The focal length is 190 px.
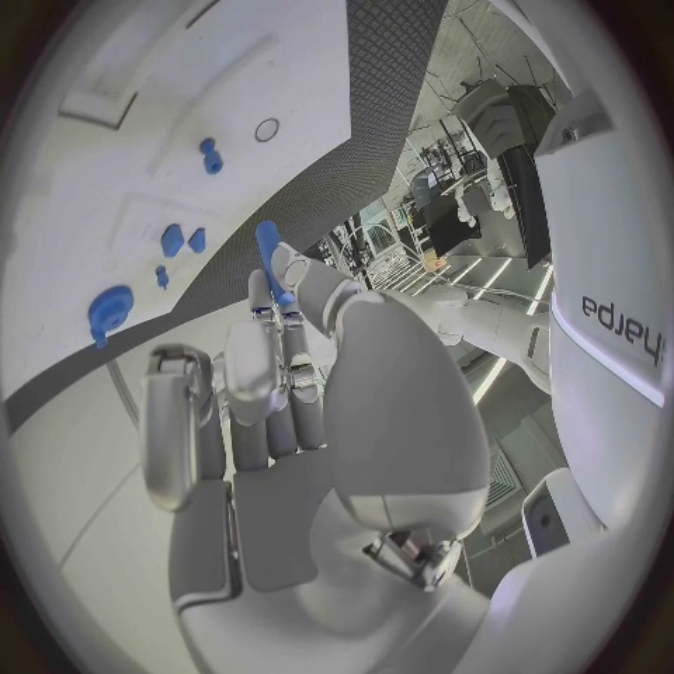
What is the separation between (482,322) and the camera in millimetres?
330

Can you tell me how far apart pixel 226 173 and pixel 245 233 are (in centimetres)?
15.2

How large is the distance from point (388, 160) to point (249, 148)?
0.317 meters

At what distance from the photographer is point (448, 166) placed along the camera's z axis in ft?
5.849

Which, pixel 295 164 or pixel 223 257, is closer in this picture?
pixel 295 164

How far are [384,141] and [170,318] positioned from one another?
50.3 centimetres

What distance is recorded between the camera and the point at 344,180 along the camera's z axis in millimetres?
316

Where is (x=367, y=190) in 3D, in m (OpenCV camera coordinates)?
(0.095, -0.300, 0.425)

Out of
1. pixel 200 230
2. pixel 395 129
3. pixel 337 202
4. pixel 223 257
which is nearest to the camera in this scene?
pixel 200 230

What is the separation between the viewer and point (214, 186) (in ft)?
0.449

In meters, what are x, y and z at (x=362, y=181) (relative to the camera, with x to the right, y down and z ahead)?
(0.072, -0.273, 0.362)

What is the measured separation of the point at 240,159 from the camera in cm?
13.1

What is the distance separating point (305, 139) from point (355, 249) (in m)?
0.589

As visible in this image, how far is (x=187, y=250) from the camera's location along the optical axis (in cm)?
18.9

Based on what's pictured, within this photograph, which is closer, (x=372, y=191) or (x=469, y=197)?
(x=372, y=191)

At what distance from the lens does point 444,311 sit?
38.6 centimetres

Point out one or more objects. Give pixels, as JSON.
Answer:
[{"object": "blue peg", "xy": [268, 256]}]

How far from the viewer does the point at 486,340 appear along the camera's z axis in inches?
12.79
